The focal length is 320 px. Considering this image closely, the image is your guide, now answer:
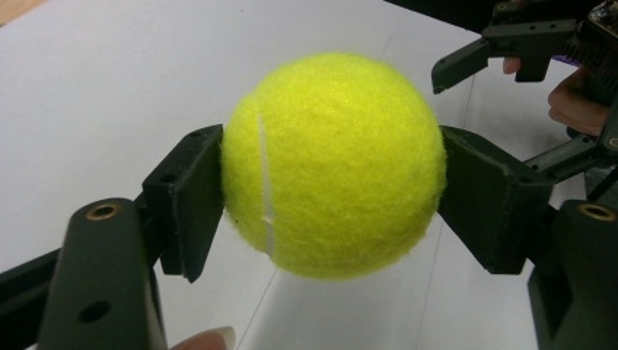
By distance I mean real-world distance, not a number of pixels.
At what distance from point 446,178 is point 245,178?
6.3 centimetres

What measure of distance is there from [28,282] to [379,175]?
8.1 cm

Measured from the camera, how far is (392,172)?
82 millimetres

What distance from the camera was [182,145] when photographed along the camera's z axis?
0.095m

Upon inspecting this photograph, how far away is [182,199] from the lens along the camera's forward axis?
76mm

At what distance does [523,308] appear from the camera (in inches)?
8.04

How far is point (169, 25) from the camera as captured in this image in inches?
11.74

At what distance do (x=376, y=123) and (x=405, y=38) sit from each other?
31.1 centimetres

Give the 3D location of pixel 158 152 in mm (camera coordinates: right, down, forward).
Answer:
(-107, -16, 224)

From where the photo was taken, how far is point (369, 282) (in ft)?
0.652

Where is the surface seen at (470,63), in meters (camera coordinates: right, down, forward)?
(0.111, -0.077, 0.217)

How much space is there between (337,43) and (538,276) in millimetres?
297

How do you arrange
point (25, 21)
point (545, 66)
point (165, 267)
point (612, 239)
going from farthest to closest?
point (25, 21)
point (545, 66)
point (165, 267)
point (612, 239)

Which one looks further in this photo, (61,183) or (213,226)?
(61,183)

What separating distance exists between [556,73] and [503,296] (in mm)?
285

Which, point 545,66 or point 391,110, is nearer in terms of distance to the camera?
point 391,110

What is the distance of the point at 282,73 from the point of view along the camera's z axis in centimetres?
9.1

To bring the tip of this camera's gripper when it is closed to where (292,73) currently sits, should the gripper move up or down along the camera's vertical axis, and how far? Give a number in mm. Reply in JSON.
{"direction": "up", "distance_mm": 24}

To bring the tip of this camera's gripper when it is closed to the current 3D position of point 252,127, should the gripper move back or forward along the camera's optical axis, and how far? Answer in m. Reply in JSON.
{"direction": "back", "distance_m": 0.020}

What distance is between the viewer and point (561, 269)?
68 mm

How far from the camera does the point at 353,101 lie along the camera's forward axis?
82 mm

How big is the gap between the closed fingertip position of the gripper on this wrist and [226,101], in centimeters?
17.6

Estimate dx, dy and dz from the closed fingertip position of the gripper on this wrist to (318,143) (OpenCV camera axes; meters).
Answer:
(-0.002, -0.003, -0.028)

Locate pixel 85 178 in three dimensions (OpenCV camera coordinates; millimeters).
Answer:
(-146, 2, 205)

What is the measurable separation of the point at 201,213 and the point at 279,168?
0.026 meters

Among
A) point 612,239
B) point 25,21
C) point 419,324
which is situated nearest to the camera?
point 612,239

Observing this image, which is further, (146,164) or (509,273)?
(146,164)
